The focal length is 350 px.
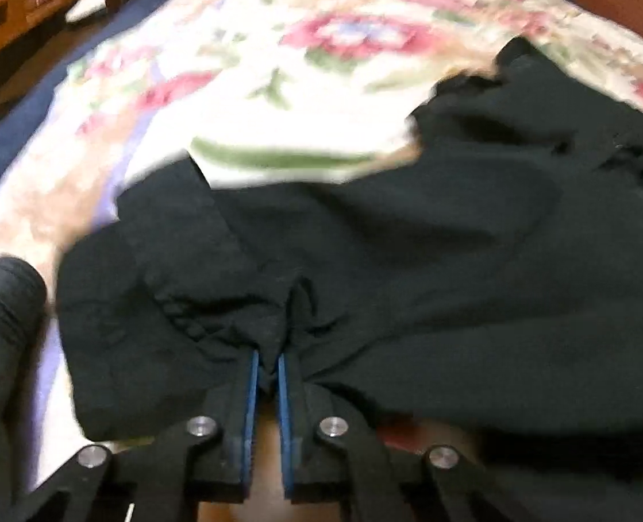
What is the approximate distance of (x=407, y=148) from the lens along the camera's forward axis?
20.6 centimetres

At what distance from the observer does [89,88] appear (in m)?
0.306

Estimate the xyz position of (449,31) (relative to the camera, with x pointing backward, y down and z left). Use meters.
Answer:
(-0.362, -0.290, -0.174)

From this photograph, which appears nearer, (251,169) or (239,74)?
(251,169)

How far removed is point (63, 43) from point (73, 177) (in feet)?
3.460

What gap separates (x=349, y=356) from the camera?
0.112 meters

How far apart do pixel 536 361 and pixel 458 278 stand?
43 millimetres

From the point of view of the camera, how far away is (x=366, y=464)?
0.202 feet

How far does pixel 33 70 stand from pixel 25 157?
0.838 metres

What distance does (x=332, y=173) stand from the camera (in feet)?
0.624

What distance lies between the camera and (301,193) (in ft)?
0.466

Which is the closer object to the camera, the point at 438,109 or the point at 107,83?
the point at 438,109

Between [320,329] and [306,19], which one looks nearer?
[320,329]

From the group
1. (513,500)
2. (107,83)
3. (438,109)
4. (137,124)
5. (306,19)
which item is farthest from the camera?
(306,19)

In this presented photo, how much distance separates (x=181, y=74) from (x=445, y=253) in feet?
0.996

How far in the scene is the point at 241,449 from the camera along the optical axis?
67mm

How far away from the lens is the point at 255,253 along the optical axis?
13.1cm

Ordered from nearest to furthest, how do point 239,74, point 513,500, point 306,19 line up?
point 513,500 → point 239,74 → point 306,19

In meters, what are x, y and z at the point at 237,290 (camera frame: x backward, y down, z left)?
(-0.118, 0.010, 0.029)

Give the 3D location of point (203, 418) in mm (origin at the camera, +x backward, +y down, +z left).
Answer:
(-71, 36, 26)

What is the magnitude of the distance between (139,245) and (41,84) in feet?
1.564

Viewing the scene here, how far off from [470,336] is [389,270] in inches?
1.55

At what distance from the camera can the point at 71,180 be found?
0.204 meters
